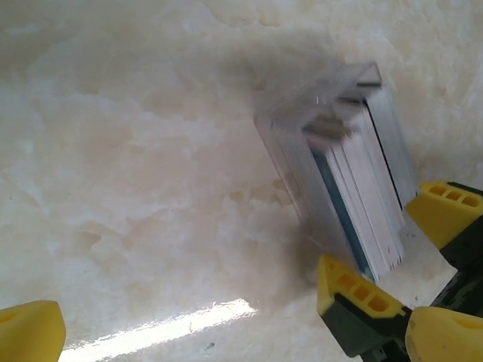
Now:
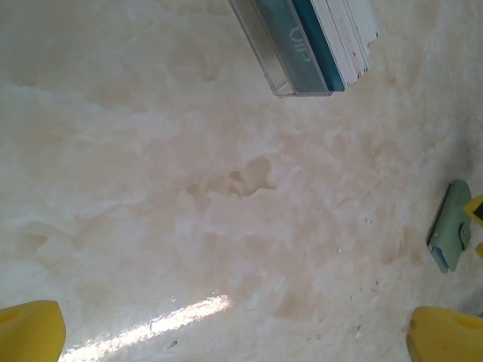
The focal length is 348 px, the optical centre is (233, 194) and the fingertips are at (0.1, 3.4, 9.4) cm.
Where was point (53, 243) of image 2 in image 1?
[105, 242]
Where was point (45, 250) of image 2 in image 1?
[98, 248]
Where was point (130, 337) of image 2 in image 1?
[170, 336]
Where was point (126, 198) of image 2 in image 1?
[174, 202]
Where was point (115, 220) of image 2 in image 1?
[162, 223]
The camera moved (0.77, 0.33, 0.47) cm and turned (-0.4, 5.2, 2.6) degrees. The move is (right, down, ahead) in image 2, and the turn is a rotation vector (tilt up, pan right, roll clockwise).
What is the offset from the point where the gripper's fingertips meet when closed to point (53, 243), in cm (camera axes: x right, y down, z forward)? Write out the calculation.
Same point in image 1: (105, 242)
Lens distortion: small, but the point shifts too little to triangulate reliably
Depth by eye ≈ 18.2 cm
Right of the camera = (x - centre x) * depth / focal length = (53 - 233) * 18.2 / 348 = -9.4 cm
Down from the camera = (y - centre y) * depth / focal length = (243 - 194) * 18.2 / 348 = 2.6 cm
Offset = (right, down, depth) - fingertips = (-9.4, 2.6, 18.2) - (0.1, 3.4, 9.4) = (-9.5, -0.8, 8.8) cm
Would the fingertips close on that exact spot? no
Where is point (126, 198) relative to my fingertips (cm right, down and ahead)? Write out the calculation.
Same point in image 1: (174, 202)
Lens distortion: small
Without the rotation = (174, 202) rotated by (0.4, -5.2, -2.6) degrees = (141, 203)
Disparity in x = 141 - 126 = 15 px
Pixels from centre = 141 - 233 = -92 px
Depth = (focal length * move right - pixels from centre * move ahead) / disparity = (348 * 0.77 - (-92) * 0.47) / 15 = (267.96 - (-43.24)) / 15 = 311.2 / 15 = 20.7 cm
Right of the camera = (x - centre x) * depth / focal length = (126 - 233) * 20.7 / 348 = -6.4 cm
Down from the camera = (y - centre y) * depth / focal length = (198 - 194) * 20.7 / 348 = 0.2 cm
Offset = (right, down, depth) - fingertips = (-6.4, 0.2, 20.7) - (0.1, 3.4, 9.4) = (-6.5, -3.2, 11.3) cm
Would the fingertips close on that exact spot? no
